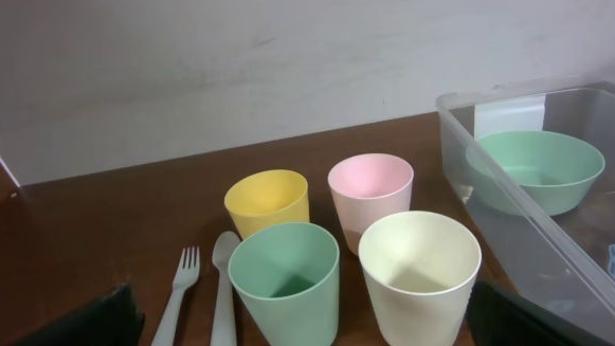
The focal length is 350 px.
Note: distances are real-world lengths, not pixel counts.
The estimated distance from point [28, 212] to point [56, 152] is 122 millimeters.
Point [475, 203] appears at a camera distance of 350 millimeters.
By my estimate, point [56, 152] is 626 millimeters from the camera.
Between point [90, 334] and point [505, 248], the more distant from the lens is point [505, 248].
Between point [28, 212] and point [119, 296], the object deeper in the scene is point [28, 212].
The estimated depth of point [340, 85] from the camera is 586 millimeters.
